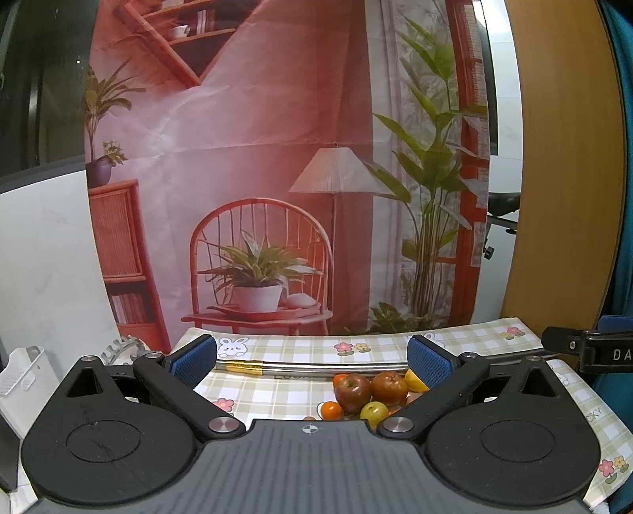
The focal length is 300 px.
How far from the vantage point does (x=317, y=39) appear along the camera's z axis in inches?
24.01

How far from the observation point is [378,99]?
0.678m

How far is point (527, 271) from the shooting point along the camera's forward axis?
65.1 cm

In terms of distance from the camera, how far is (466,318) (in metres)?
0.900

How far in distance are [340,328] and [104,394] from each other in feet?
2.857

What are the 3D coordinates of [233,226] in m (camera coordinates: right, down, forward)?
(-0.206, -0.109, 0.770)

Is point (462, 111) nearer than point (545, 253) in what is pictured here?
No

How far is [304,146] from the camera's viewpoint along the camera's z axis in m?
0.711

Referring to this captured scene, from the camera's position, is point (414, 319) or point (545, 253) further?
point (414, 319)

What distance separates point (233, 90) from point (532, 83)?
79.0cm

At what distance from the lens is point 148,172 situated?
69.3cm

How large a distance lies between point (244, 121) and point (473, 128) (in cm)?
65.4

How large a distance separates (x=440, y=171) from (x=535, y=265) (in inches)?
14.90

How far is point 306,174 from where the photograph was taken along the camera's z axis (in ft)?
2.415

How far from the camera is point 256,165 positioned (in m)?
0.719

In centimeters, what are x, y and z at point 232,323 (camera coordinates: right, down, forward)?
(-23.6, 17.1, 87.0)

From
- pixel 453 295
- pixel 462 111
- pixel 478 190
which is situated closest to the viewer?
pixel 462 111

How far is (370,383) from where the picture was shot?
18.40 inches

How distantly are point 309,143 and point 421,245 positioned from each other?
0.428 meters

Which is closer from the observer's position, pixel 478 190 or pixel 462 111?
pixel 462 111

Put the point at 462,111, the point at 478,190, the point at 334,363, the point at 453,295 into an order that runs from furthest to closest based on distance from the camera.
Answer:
1. the point at 453,295
2. the point at 478,190
3. the point at 462,111
4. the point at 334,363

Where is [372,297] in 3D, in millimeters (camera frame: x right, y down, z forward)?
(186, 90, 873)

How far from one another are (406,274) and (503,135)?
0.882 meters
